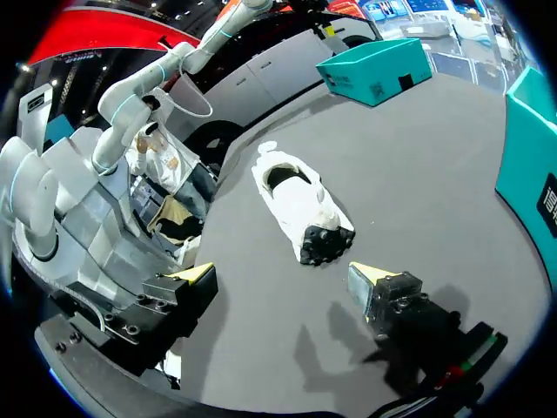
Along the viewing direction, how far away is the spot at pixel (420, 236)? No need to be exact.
It's roughly 0.18 m from the lens.
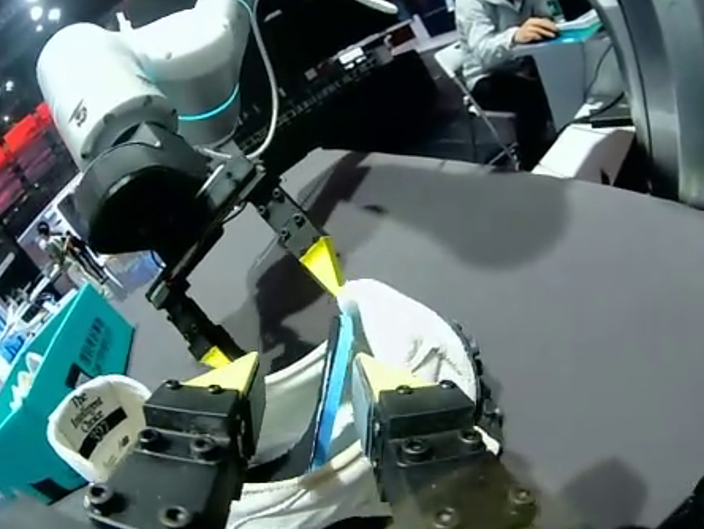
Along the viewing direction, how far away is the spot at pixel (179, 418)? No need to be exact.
It's roughly 0.07 m from the lens.
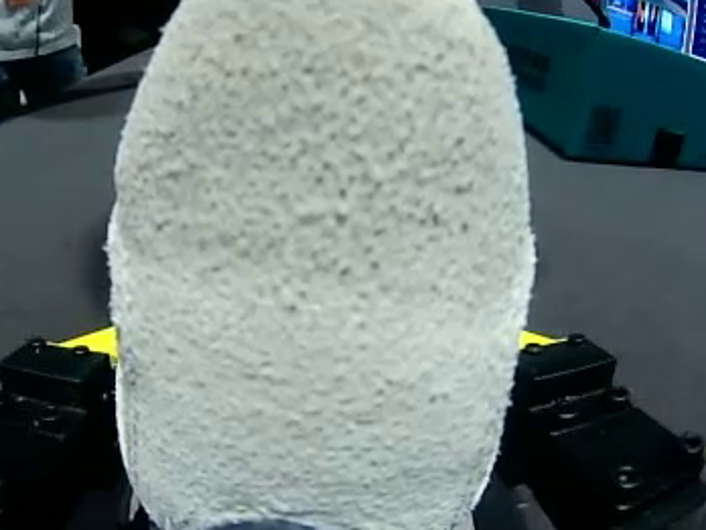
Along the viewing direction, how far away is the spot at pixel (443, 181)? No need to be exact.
It's roughly 0.05 m from the lens.
